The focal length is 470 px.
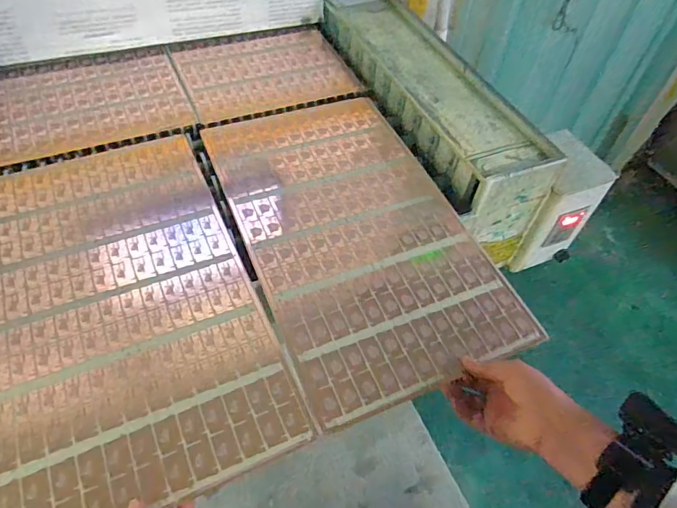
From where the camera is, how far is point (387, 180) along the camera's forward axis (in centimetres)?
72.7

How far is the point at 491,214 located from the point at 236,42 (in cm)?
61.6

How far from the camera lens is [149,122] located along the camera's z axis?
2.557 ft

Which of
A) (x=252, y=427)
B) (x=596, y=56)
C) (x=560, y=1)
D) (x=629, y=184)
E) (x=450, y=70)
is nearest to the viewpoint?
(x=252, y=427)

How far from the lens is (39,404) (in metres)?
0.480

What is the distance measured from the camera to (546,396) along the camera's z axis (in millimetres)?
478

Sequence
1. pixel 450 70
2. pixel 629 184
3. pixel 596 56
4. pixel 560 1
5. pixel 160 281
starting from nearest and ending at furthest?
pixel 160 281
pixel 450 70
pixel 560 1
pixel 596 56
pixel 629 184

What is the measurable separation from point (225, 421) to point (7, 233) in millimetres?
387

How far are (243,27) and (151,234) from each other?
21.06 inches

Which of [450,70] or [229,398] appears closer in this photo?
[229,398]

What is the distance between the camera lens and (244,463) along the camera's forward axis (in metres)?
0.466

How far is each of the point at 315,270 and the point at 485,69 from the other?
98.0cm

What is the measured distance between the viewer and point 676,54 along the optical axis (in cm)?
183.3

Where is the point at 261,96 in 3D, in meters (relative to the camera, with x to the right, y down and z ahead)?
(-0.138, -0.282, 0.847)

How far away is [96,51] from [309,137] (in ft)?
1.432

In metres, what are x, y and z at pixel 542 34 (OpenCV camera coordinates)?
(0.572, -0.617, 1.329)

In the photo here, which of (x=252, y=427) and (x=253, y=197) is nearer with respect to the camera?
(x=252, y=427)

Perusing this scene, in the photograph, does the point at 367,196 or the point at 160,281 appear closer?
the point at 160,281

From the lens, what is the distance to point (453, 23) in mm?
1191

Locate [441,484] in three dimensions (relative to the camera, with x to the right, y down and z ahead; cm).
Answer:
(19.9, 44.5, 91.2)

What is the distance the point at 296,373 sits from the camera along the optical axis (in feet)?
1.742

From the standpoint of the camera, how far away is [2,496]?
43.3 cm

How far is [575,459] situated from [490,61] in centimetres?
115.3
